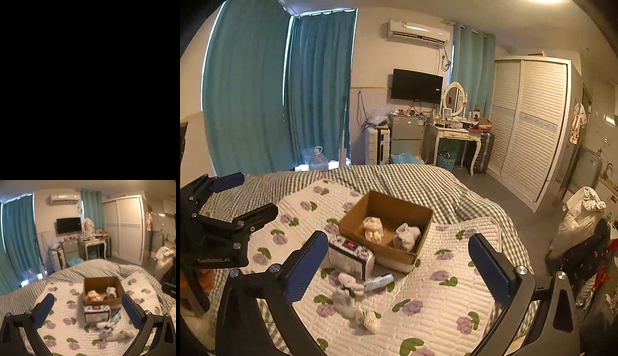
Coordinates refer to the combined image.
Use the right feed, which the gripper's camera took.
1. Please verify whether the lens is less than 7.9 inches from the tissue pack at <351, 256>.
No.
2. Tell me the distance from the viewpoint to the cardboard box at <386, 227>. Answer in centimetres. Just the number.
55.6
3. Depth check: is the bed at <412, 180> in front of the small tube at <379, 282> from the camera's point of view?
No.
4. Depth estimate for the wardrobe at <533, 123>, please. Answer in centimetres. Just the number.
157.7
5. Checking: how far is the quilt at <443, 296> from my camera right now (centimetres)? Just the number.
29.7
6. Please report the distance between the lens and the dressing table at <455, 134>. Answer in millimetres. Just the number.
2099
